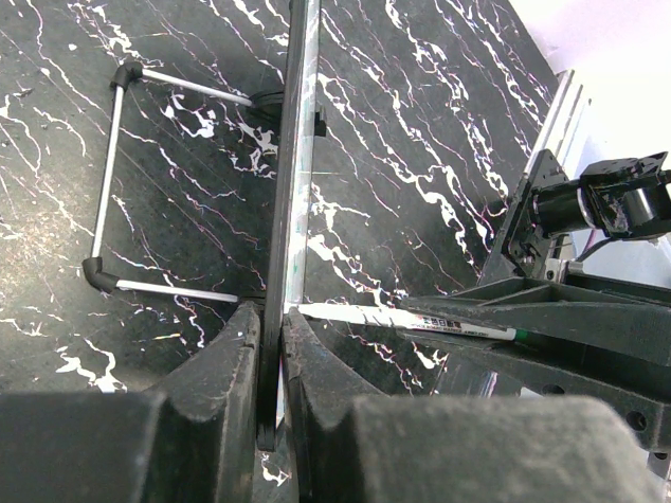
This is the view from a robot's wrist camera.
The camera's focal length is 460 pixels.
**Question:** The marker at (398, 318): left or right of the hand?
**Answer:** Right.

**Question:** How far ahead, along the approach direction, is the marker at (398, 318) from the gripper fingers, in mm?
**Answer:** 54 millimeters.

